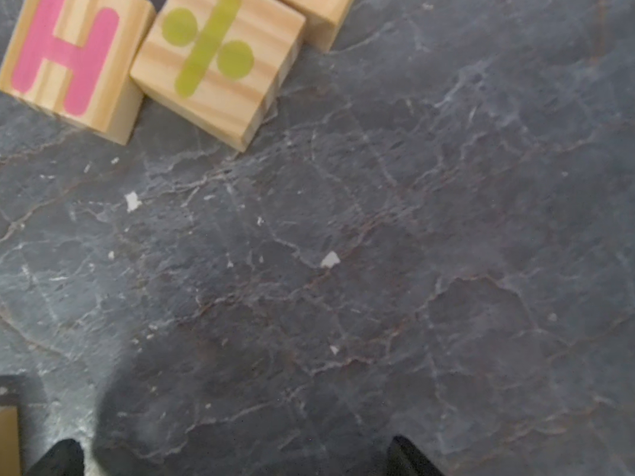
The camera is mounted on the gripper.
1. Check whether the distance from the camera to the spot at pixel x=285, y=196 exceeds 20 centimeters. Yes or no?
No.
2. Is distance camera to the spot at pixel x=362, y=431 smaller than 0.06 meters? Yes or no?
No.
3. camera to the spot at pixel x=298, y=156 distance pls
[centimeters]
10.3 centimeters.
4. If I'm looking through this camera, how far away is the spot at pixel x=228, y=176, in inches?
4.0 inches.
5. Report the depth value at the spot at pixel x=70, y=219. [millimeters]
95 millimeters.
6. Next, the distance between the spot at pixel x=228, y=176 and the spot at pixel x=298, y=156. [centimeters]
1.9 centimeters.
